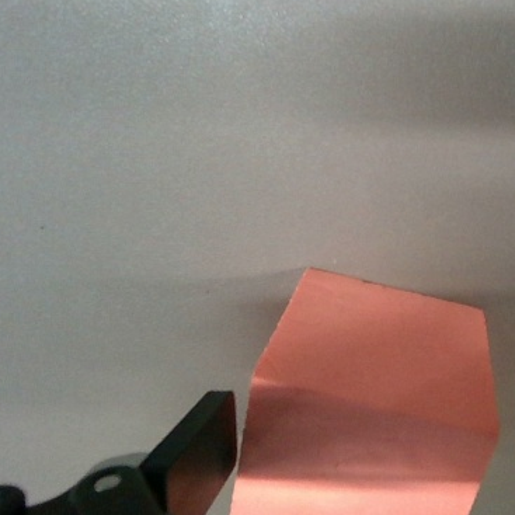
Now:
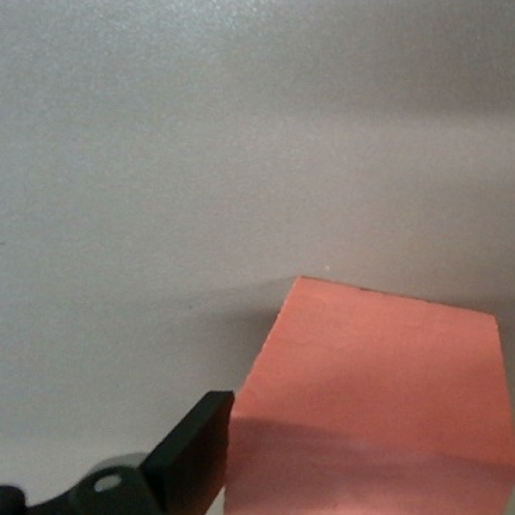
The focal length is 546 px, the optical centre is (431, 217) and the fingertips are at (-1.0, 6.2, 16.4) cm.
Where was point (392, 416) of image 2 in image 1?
[390, 387]
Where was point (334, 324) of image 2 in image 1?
[340, 310]
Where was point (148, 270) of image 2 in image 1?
[172, 257]
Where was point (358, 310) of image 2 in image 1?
[361, 299]
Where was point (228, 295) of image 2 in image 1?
[243, 282]
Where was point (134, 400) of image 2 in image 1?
[151, 377]
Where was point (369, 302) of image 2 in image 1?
[371, 293]
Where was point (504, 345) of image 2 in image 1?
[490, 336]
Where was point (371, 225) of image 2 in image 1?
[375, 224]
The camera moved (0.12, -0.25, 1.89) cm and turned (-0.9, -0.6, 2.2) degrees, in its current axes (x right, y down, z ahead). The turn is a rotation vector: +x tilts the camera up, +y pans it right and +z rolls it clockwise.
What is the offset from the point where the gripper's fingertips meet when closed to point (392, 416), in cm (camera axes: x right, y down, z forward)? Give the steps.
Same point in image 1: (390, 387)
Lens distortion: small
With the camera's turn undone = (390, 387) rotated by (0.9, 0.6, -2.2) degrees = (402, 379)
Shift in y = 379 - 416 = -37 px
Pixels from centre = 379 - 217 = 162 px
Depth = (focal length × move down - pixels from centre × move ahead) / shift = (546 × (-0.25) - 162 × 1.89) / (-37) = (-136.5 - 306.18) / (-37) = -442.68 / (-37) = 12.0 cm
Right of the camera = (x - centre x) × depth / focal length = (392 - 431) × 12.0 / 546 = -0.9 cm
Down from the camera = (y - centre y) × depth / focal length = (416 - 217) × 12.0 / 546 = 4.4 cm
Offset = (right, down, depth) - fingertips = (-0.9, 4.4, 12.0) - (-1.0, 6.2, 16.4) = (0.1, -1.8, -4.4) cm
Is that point where the fingertips would close? no
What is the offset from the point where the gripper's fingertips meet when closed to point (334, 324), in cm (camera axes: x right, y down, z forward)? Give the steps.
Same point in image 1: (340, 310)
Lens distortion: small
With the camera's turn undone = (340, 310) rotated by (0.9, 0.6, -2.2) degrees = (350, 304)
Shift in y = 304 - 324 = -20 px
Pixels from centre = 304 - 217 = 87 px
Depth = (focal length × move down - pixels from centre × move ahead) / shift = (546 × (-0.25) - 87 × 1.89) / (-20) = (-136.5 - 164.43) / (-20) = -300.93 / (-20) = 15.0 cm
Right of the camera = (x - centre x) × depth / focal length = (334 - 431) × 15.0 / 546 = -2.7 cm
Down from the camera = (y - centre y) × depth / focal length = (324 - 217) × 15.0 / 546 = 2.9 cm
Offset = (right, down, depth) - fingertips = (-2.7, 2.9, 15.0) - (-1.0, 6.2, 16.4) = (-1.7, -3.3, -1.4) cm
Is that point where the fingertips would close? no
